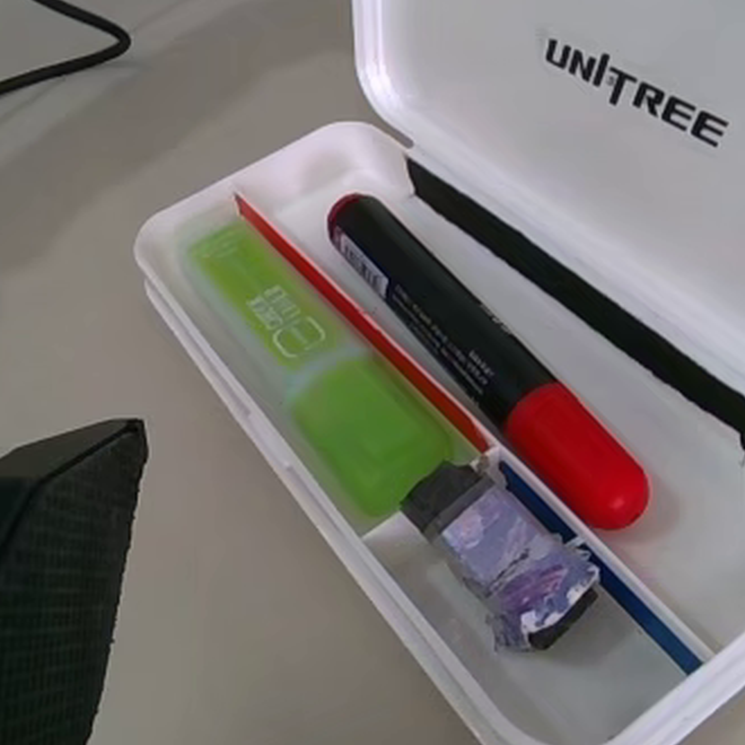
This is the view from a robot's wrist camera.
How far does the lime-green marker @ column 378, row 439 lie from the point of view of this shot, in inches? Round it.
8 inches
